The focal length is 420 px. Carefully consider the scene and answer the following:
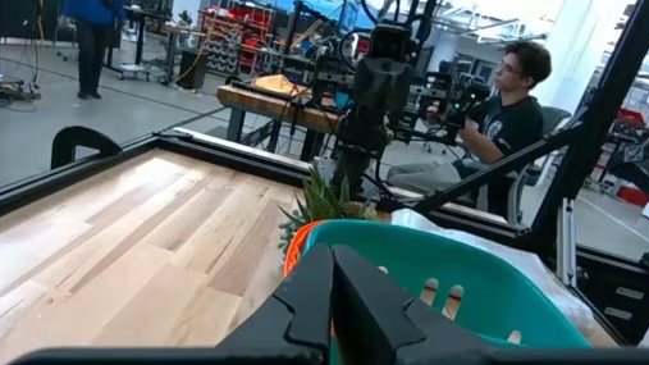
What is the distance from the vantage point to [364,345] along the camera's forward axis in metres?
0.074

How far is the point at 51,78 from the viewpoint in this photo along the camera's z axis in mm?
4366

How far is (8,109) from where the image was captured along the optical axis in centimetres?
331.3

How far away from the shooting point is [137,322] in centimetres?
33.3

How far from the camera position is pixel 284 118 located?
1.726m

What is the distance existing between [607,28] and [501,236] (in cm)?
410.7

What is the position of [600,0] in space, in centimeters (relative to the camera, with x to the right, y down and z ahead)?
(252.3, -166.1, 395.7)

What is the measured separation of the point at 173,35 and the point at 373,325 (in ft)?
17.085

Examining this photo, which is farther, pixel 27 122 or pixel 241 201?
pixel 27 122

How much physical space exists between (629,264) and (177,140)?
88.2cm

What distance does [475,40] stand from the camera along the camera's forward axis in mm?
4395

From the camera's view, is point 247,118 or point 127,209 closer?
point 127,209

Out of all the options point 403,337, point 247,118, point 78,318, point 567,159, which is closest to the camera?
point 403,337

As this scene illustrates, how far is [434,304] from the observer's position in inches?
16.71

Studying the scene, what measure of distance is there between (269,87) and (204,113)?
2456mm

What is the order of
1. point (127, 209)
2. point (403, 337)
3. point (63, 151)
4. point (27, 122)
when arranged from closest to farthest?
1. point (403, 337)
2. point (127, 209)
3. point (63, 151)
4. point (27, 122)

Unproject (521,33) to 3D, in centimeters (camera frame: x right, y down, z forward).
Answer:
(197.5, -149.2, 430.3)

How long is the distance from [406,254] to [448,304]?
0.235 feet

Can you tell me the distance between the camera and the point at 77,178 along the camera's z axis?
541 millimetres

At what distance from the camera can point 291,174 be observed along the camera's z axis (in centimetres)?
78.7

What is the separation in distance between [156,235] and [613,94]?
715 mm

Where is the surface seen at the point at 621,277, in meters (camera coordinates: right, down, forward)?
(0.542, 0.174, 0.780)
